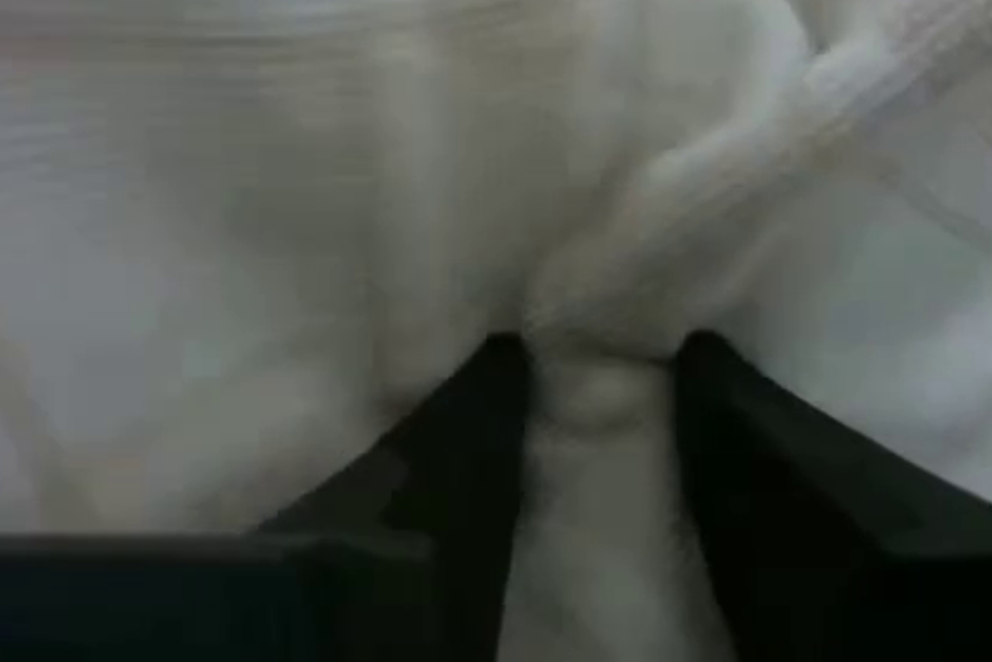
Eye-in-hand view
Prompt: hand lined up w/ the towel at pixel [361, 119] to within 1 inch? Write 1 for yes and 0 for no.
Response: 0

Prompt: fingertips to the towel at pixel [361, 119], forward component along the gripper's pointing direction only?
Response: 0.2 inches

